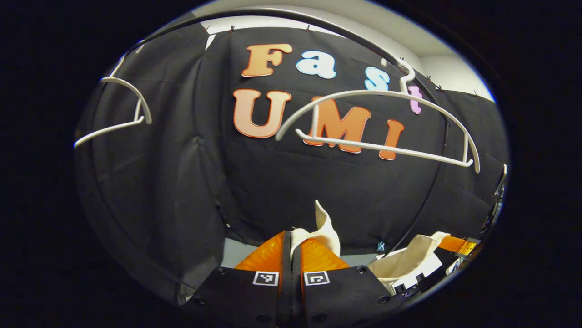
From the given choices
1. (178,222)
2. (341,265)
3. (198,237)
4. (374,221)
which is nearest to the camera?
(341,265)

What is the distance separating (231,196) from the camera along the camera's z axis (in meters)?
0.812

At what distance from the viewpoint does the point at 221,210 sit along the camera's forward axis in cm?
79.3

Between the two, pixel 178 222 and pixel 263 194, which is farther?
pixel 263 194

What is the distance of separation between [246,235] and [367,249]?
1.040 meters

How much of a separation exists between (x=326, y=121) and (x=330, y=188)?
38.8 centimetres

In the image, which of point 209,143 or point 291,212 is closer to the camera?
point 209,143

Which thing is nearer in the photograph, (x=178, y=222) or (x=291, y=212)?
(x=178, y=222)

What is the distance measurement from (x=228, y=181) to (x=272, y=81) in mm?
631

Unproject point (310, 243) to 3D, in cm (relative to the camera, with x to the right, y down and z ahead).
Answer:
(1.8, 7.7, 11.0)

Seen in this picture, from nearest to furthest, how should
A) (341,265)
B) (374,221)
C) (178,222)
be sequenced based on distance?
(341,265) < (178,222) < (374,221)

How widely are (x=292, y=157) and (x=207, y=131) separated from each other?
1.419 ft

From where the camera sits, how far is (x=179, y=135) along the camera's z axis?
457mm

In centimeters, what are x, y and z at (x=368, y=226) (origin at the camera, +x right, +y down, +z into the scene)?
(55.1, 48.0, 83.2)

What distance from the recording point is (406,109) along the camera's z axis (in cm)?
53.4

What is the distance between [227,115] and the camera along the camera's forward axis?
0.585m

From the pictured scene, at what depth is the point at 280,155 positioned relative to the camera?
68.3cm

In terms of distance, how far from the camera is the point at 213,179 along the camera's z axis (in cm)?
68.7

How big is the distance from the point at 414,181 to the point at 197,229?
51.23 inches

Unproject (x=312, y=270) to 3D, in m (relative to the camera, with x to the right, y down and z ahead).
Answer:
(0.015, 0.077, 0.071)

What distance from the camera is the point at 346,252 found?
0.973 m

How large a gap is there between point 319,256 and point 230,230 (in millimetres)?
1039

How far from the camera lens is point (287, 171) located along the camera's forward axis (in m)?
0.715
